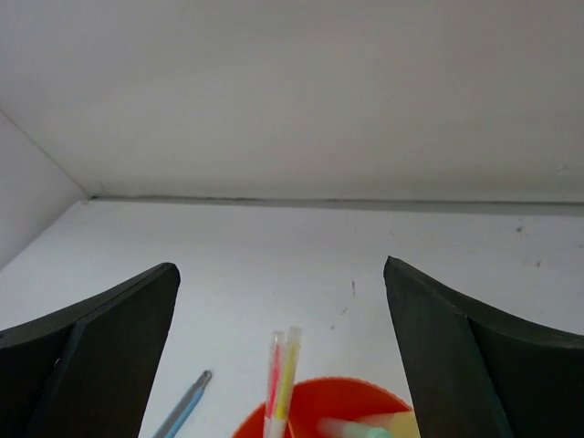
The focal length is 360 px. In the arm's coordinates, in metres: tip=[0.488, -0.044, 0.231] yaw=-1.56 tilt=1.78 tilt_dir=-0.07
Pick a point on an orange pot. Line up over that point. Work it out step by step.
Orange pot: at (349, 399)
Spot straight below the gripper: (359, 405)
Offset right in the picture ≈ -0.006 m
Offset up in the picture ≈ 0.005 m
Picture right, in the arm's axes = (cos(yaw), sin(yaw)) = (cos(-1.56), sin(-1.56)) = (0.011, -1.000)
Picture up, in the arm's axes = (-sin(yaw), cos(yaw)) = (1.000, 0.011)
Move = offset right * picture right + offset up * picture up = -0.006 * (0.011, -1.000) + 0.005 * (1.000, 0.011) = (0.005, 0.006) m
New position = tip + move = (0.488, -0.044) + (0.005, 0.006) = (0.493, -0.038) m
Length of the move = sqrt(0.005^2 + 0.006^2) = 0.008 m
Lined up to begin with (within 0.02 m)? 0.008 < 0.02, so yes
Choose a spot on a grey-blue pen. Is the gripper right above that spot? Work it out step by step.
Grey-blue pen: at (177, 417)
Spot straight below the gripper: (359, 405)
Offset right in the picture ≈ -0.198 m
Offset up in the picture ≈ 0.057 m (as if seen from straight overhead; perspective puts the point's pixel below the landing spot)
Picture right, in the arm's axes = (cos(yaw), sin(yaw)) = (cos(-1.56), sin(-1.56)) = (0.011, -1.000)
Picture up, in the arm's axes = (-sin(yaw), cos(yaw)) = (1.000, 0.011)
Move = offset right * picture right + offset up * picture up = -0.198 * (0.011, -1.000) + 0.057 * (1.000, 0.011) = (0.055, 0.199) m
New position = tip + move = (0.488, -0.044) + (0.055, 0.199) = (0.543, 0.155) m
Length of the move = sqrt(0.055^2 + 0.199^2) = 0.206 m
Lined up (within 0.02 m)? 0.206 >= 0.02, so no
